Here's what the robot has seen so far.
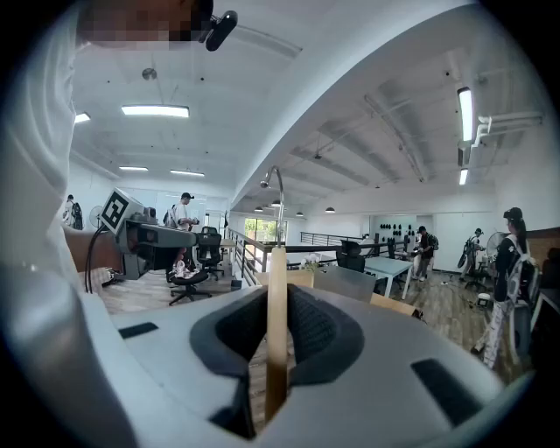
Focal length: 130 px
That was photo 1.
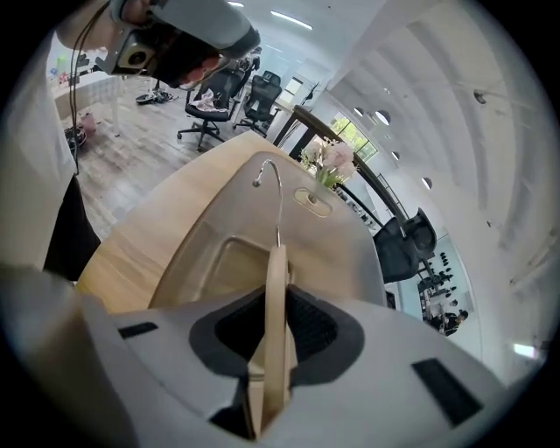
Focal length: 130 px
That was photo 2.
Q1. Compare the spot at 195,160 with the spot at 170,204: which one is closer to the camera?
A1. The spot at 170,204.

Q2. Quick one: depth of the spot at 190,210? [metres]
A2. 0.30 meters.

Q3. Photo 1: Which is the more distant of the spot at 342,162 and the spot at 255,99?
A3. The spot at 342,162.

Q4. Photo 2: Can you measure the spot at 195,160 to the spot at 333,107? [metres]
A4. 6.26 meters.

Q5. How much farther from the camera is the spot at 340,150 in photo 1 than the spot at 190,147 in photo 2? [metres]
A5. 2.19 meters.

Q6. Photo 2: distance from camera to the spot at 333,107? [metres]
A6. 4.13 meters.

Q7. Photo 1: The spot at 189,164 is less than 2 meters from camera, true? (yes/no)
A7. No.

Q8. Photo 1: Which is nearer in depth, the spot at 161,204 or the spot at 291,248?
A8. The spot at 291,248.

